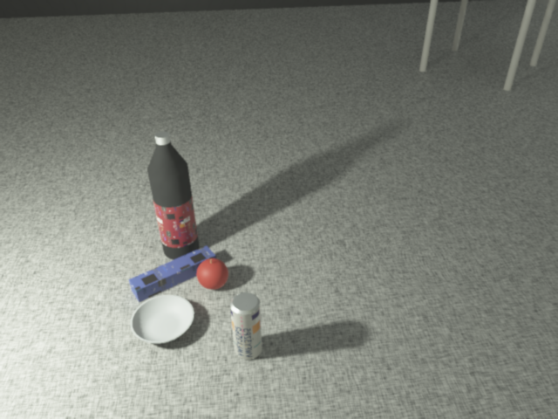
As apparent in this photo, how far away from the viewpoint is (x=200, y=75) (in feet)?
7.104

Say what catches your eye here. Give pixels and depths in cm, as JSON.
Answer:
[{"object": "box", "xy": [169, 274], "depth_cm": 104.4}, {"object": "bottle", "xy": [173, 199], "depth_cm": 103.6}]

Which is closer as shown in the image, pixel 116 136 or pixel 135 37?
pixel 116 136

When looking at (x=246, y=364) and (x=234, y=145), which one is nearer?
(x=246, y=364)

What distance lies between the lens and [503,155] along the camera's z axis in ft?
5.033

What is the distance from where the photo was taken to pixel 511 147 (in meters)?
1.581

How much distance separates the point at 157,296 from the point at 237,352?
0.734 ft

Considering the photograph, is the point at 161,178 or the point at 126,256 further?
the point at 126,256

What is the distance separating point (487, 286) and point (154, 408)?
741 mm

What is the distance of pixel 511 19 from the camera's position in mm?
2906

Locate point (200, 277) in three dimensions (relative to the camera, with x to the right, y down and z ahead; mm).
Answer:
(-171, 146, 1026)

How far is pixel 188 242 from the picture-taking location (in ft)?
3.670

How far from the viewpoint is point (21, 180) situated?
144.1 centimetres

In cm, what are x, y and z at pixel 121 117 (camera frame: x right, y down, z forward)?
(-60.0, -35.1, 180.4)

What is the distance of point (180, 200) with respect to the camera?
1045mm

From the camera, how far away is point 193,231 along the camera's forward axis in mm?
1122

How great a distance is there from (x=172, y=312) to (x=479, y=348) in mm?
622

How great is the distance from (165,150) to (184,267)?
10.39 inches
